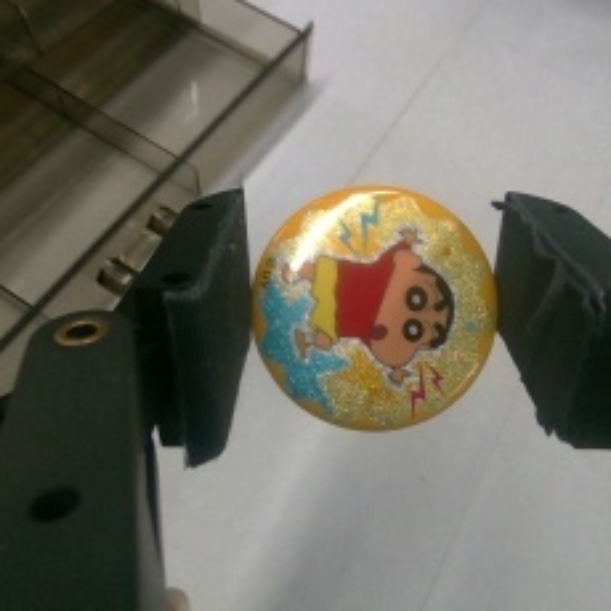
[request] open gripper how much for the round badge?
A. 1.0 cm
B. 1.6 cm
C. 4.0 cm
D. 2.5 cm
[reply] C
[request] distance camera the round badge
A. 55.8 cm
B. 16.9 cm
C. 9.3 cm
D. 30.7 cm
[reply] C
